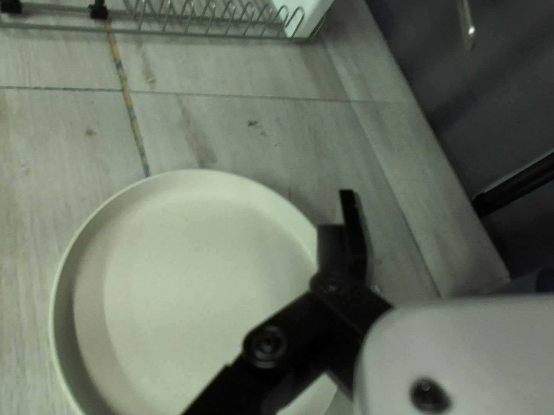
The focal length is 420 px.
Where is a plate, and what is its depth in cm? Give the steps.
Pixel: (189, 257)
Edges: (64, 385), (265, 187)
Span in the image = √((265 − 64)² + (385 − 187)²) = 282 px
True span ≈ 23.6 cm
Depth = focal length × true span / span in the image = 420 × 23.6 / 282 = 35.1 cm
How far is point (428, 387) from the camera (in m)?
0.070
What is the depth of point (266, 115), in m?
0.510
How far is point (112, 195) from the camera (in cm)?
36.9
